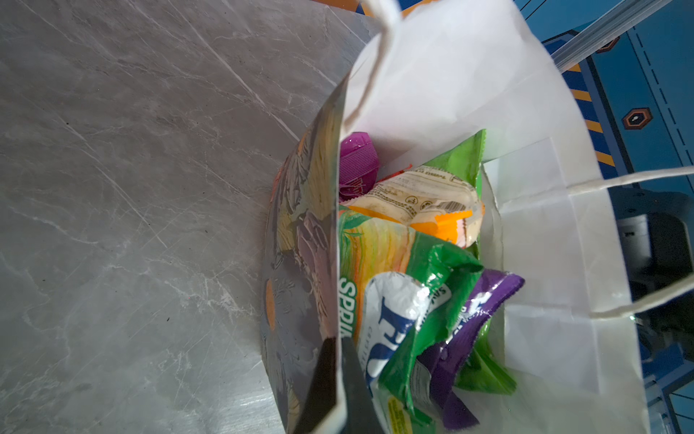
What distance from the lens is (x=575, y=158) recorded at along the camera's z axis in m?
0.137

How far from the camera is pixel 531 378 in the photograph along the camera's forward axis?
5.60 inches

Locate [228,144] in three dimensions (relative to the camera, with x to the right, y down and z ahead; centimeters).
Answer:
(-15.5, -8.9, 34.1)

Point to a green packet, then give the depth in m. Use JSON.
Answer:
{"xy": [432, 263], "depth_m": 0.103}

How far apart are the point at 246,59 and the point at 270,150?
14.6 cm

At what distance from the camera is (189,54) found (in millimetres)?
351

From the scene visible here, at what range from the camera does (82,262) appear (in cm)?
26.2

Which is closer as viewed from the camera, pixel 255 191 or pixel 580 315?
pixel 580 315

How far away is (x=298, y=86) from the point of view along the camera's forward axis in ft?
1.306

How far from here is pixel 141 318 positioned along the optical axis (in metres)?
0.268

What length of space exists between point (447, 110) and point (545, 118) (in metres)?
0.060

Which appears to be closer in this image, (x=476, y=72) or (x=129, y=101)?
(x=476, y=72)

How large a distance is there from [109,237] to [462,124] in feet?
1.229

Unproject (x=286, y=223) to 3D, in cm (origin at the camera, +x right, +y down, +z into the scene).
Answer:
(-3.3, 0.6, 15.0)

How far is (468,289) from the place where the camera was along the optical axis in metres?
0.106

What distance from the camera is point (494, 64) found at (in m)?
0.143

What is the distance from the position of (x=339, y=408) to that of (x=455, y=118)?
0.188 m

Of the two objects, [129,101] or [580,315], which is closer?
[580,315]
